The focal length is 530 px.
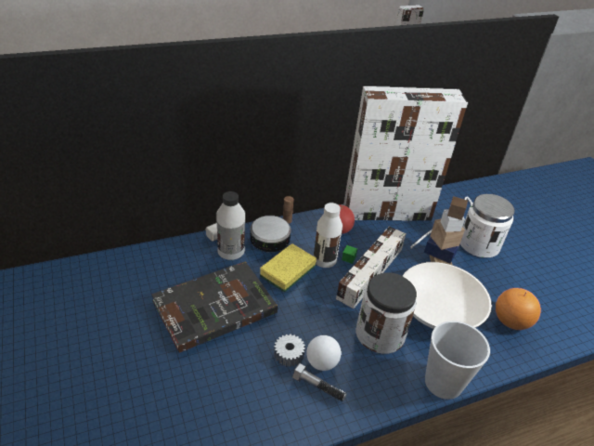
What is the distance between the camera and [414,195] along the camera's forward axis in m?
1.172

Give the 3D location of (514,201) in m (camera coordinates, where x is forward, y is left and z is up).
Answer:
(1.309, -0.534, 0.054)

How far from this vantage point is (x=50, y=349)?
884 mm

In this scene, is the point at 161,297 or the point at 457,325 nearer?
the point at 457,325

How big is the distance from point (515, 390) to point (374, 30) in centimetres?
139.1

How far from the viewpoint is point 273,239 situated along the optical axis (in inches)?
42.63

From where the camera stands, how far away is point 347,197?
47.19 inches

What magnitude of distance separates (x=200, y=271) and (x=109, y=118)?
1.454ft

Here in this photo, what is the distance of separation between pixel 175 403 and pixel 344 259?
443 mm

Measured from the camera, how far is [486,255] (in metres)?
1.127

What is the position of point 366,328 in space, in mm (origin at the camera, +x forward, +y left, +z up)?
(905, -117, -179)

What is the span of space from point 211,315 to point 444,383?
40.6 cm

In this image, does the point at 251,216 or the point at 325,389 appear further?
the point at 251,216

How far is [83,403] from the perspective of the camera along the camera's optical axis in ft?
2.672

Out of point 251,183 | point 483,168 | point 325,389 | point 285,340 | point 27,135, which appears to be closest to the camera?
point 325,389

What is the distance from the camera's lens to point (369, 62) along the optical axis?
1384 mm

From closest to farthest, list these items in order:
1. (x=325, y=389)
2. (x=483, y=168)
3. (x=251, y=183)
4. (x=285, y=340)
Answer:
1. (x=325, y=389)
2. (x=285, y=340)
3. (x=251, y=183)
4. (x=483, y=168)

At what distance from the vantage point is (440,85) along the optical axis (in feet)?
4.989

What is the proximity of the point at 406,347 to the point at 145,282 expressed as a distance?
49.9 cm

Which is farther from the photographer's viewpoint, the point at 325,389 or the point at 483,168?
the point at 483,168

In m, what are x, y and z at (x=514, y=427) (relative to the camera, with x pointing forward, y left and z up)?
(1.830, -0.747, -0.702)

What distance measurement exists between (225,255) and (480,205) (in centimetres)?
53.1

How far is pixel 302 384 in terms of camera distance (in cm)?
86.9
